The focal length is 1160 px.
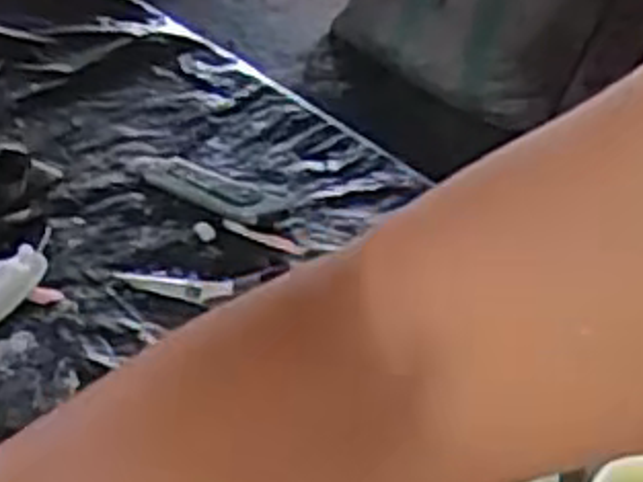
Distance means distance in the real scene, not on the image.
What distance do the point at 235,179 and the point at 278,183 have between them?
3.1 cm

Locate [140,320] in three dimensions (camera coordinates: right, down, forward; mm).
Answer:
(-113, 50, 720)

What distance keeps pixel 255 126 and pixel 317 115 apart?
0.157 feet

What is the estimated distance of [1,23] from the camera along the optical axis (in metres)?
1.020

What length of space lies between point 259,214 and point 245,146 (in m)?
0.099

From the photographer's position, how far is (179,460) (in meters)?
0.334

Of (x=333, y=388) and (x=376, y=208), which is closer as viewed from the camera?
(x=333, y=388)

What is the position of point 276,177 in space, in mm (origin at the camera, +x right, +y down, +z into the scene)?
(-33, -46, 842)

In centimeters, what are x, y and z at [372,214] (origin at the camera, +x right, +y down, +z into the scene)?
(3.5, -1.8, 79.7)

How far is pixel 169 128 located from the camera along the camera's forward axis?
0.893m

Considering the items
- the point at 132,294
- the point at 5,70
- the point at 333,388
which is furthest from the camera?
the point at 5,70

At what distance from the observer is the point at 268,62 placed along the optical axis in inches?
91.48

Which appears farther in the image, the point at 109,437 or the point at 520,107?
the point at 520,107

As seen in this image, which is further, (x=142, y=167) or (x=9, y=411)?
(x=142, y=167)

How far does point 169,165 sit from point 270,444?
52.6cm

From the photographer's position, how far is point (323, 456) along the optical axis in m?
0.334

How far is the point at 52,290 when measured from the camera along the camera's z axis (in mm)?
747

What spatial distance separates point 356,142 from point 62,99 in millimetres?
248

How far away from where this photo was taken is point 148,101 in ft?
2.999

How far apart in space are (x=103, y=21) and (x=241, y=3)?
1.609 meters

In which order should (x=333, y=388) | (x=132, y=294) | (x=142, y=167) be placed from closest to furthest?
(x=333, y=388)
(x=132, y=294)
(x=142, y=167)

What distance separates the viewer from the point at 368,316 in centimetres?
32.4

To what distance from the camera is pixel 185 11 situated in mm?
2503
